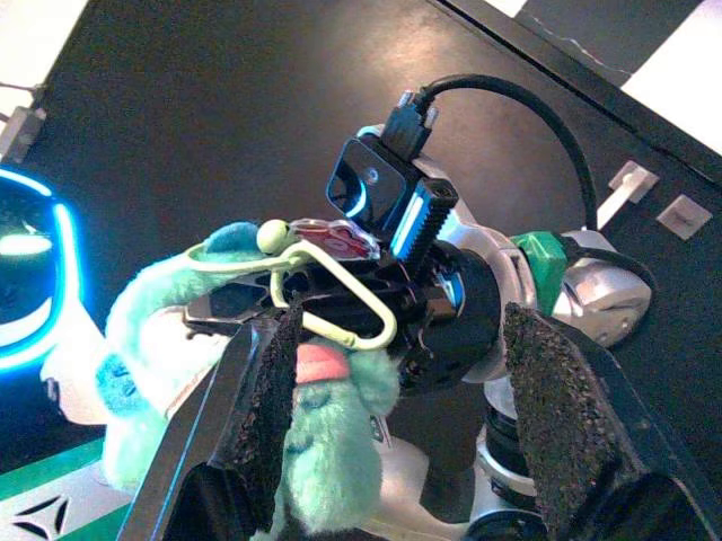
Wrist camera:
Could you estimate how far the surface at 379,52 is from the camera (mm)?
About 784 mm from the camera.
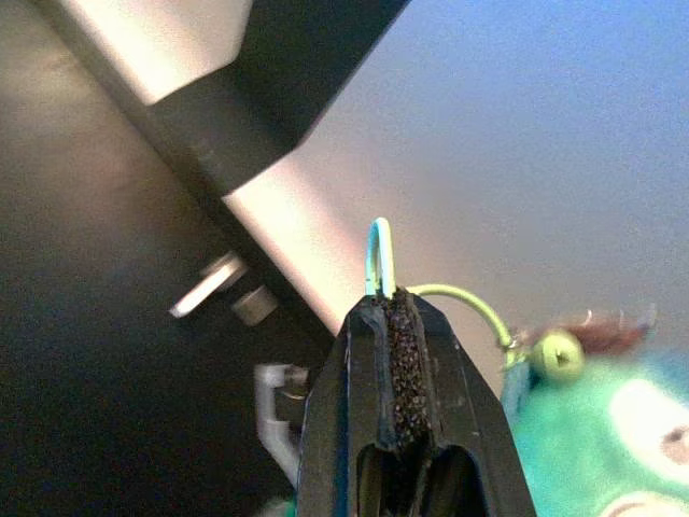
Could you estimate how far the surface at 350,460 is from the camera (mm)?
About 66 mm from the camera.
